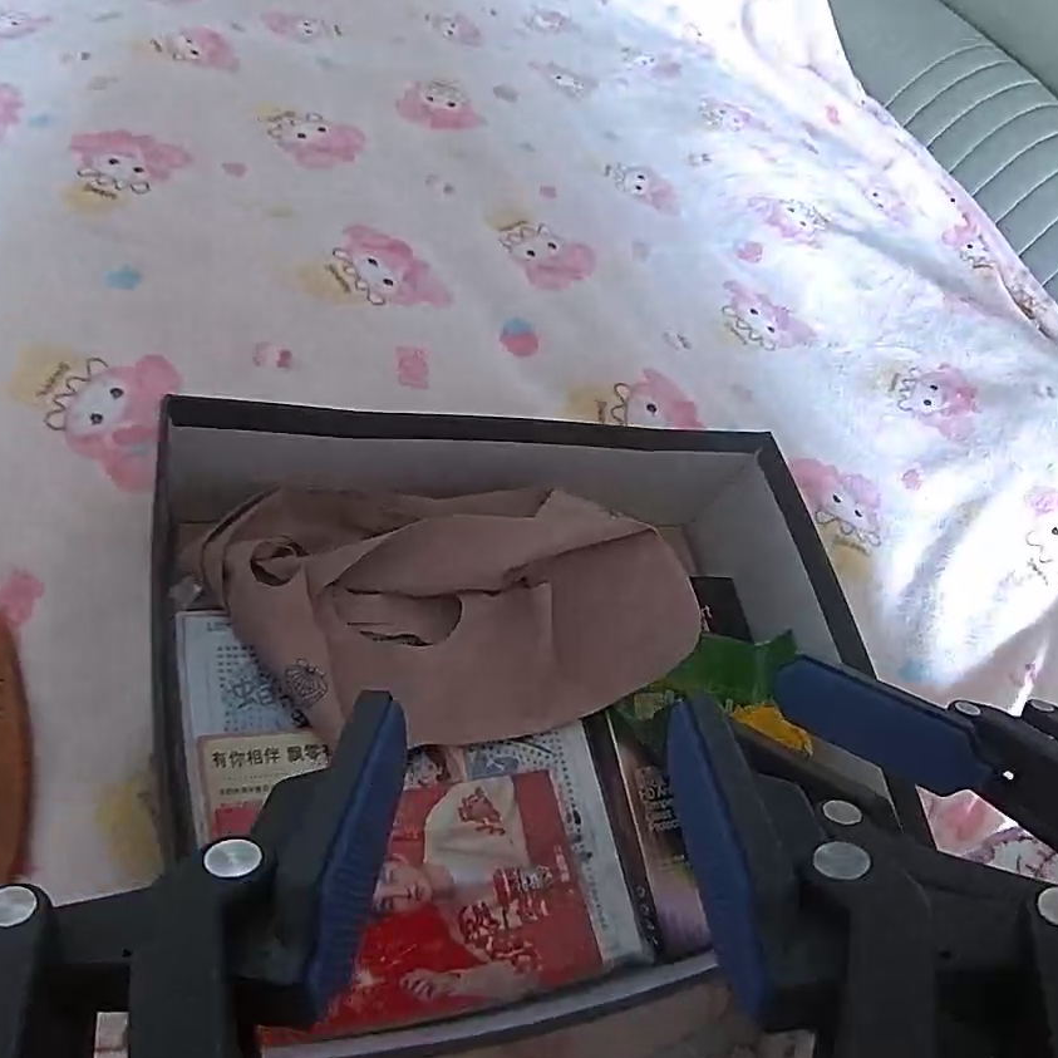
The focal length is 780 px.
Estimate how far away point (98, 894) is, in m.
0.244
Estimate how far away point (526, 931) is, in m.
0.270
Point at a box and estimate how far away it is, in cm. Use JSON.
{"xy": [724, 488], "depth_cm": 42.0}
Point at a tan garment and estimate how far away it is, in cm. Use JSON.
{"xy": [502, 613], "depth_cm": 32.7}
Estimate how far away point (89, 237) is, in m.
0.394
